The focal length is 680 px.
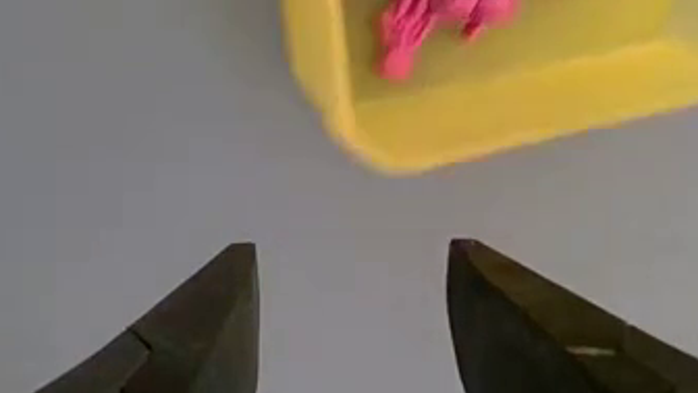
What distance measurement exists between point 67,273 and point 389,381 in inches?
5.49

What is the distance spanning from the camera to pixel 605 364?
0.07 m

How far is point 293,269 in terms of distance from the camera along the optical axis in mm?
259

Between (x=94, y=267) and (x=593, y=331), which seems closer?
(x=593, y=331)

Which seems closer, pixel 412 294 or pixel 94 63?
pixel 94 63

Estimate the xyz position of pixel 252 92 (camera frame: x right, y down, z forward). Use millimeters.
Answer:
(-34, -36, 234)

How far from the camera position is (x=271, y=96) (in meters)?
0.24

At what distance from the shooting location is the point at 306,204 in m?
0.25

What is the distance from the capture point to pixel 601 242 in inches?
12.32

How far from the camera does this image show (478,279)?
0.305 ft

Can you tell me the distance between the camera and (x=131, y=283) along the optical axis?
236 millimetres

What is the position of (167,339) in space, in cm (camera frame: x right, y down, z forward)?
(-1.9, 1.5, 7.1)

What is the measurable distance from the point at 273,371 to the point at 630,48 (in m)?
0.20

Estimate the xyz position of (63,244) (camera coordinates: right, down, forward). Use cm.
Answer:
(-9.8, 1.6, 22.4)

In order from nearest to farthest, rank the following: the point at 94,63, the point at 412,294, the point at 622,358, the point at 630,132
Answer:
the point at 622,358 < the point at 94,63 < the point at 412,294 < the point at 630,132

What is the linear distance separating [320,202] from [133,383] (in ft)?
0.64

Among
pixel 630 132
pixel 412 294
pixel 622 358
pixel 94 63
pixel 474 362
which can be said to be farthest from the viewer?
pixel 630 132

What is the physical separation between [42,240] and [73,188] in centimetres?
2.1

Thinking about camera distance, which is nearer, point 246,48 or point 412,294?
point 246,48

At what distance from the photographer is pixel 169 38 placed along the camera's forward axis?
21.9 cm

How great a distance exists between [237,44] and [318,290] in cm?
9.9

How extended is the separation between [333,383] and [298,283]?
0.05m

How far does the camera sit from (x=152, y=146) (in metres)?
0.23
